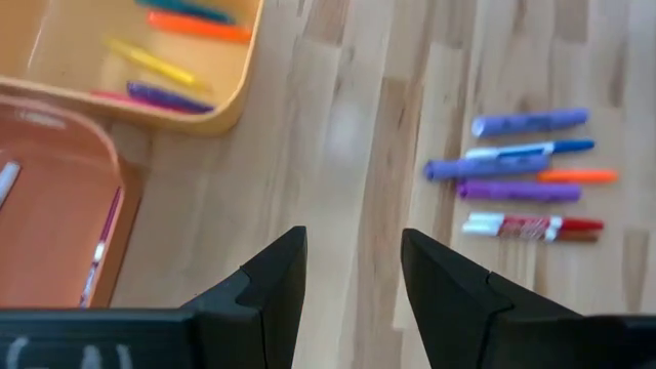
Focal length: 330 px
### Say whether the arm needs to shift left or right to align with the orange bin at (x=74, y=173). Use a full sentence.
Relative to the gripper, the orange bin at (x=74, y=173) is on the left.

### Which way is the purple marker at (x=557, y=119) from the gripper, left or right? Use a full sentence.
Relative to my fingers, the purple marker at (x=557, y=119) is on my right.

### How far away along the pointing direction is the purple marker at (x=557, y=119) from the gripper fingertips? Use a full sentence.
Depth-wise, along the approach, the purple marker at (x=557, y=119) lies in front of the fingers by 234 mm.

